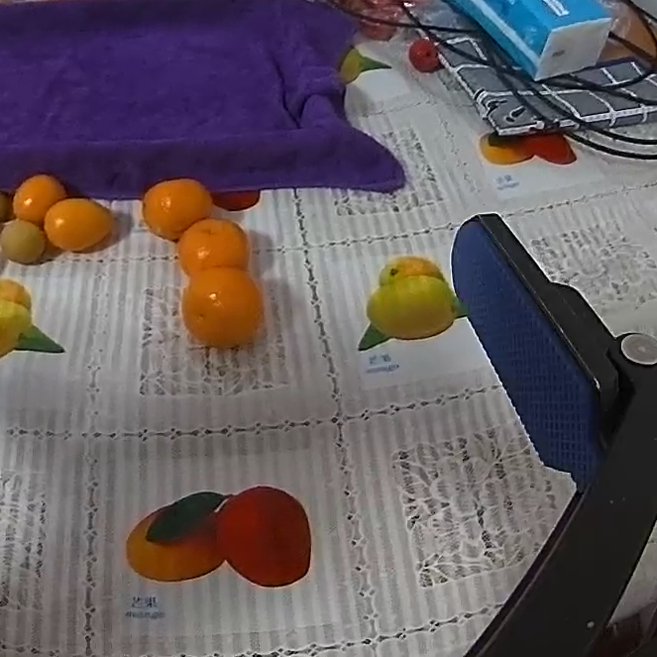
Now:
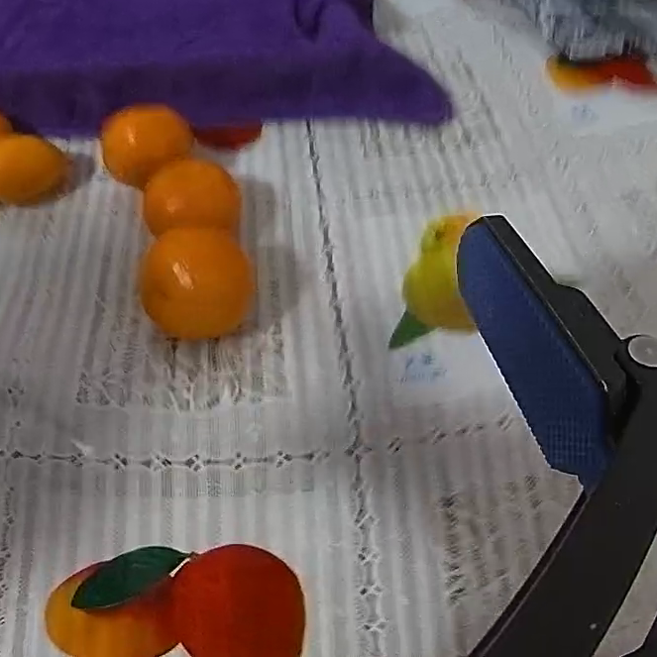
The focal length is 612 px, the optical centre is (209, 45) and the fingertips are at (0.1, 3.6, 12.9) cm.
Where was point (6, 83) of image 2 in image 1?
[59, 156]
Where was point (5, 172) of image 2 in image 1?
[66, 227]
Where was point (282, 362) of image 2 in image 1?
[284, 361]
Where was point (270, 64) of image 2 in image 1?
[267, 147]
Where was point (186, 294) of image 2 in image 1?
[217, 313]
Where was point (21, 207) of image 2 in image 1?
[78, 253]
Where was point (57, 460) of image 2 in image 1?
[129, 436]
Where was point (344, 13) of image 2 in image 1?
[322, 104]
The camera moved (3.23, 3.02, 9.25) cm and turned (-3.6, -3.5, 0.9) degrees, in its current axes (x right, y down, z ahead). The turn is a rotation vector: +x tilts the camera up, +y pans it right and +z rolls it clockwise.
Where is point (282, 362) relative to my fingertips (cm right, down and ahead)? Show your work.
In image 1: (284, 361)
Lens distortion: too large to triangulate
Estimated depth: about 20.2 cm
Right of the camera: about 2.7 cm
Down from the camera: about 11.6 cm
Offset = (right, down, depth) - fingertips = (2.7, 11.6, 20.2) - (0.1, 3.6, 12.9) = (2.6, 8.0, 7.3) cm
Between the fingers? no
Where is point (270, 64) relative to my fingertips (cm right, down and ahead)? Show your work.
In image 1: (267, 147)
Lens distortion: small
With the camera's turn undone = (267, 147) rotated by (3.6, 3.5, -0.9) degrees = (306, 107)
Shift in y = 107 - 64 = 43 px
Pixels from centre = 107 - 45 = 62 px
Depth = (focal length * move down - pixels from centre * move ahead) / shift = (612 * 3.02 - 62 * 9.25) / 43 = (1848.24 - 573.5) / 43 = 1274.74 / 43 = 29.6 cm
Right of the camera = (x - centre x) * depth / focal length = (270 - 209) * 29.6 / 612 = 3.0 cm
Down from the camera = (y - centre y) * depth / focal length = (64 - 45) * 29.6 / 612 = 0.9 cm
Offset = (right, down, depth) - fingertips = (3.0, 0.9, 29.6) - (0.1, 3.6, 12.9) = (2.9, -2.7, 16.7) cm
Between the fingers? no
